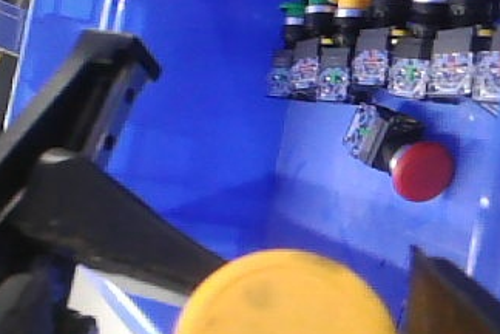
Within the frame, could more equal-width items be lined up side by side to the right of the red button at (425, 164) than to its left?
no
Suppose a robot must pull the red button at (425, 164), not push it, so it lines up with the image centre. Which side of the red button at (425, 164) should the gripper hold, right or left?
left
